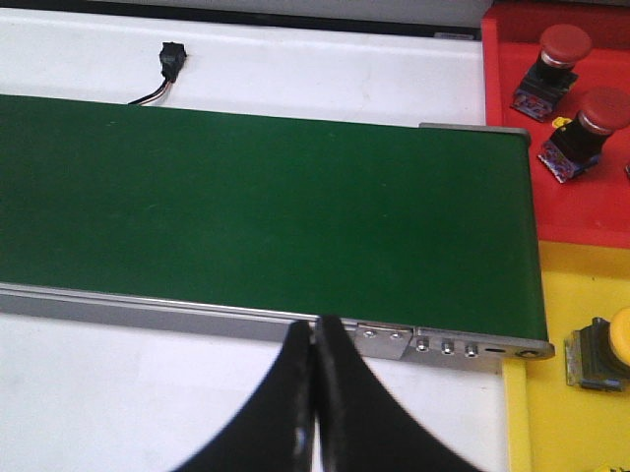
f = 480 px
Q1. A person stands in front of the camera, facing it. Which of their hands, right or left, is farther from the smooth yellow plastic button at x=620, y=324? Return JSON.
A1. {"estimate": "right"}

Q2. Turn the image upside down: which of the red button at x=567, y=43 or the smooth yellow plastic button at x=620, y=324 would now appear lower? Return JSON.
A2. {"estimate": "the red button"}

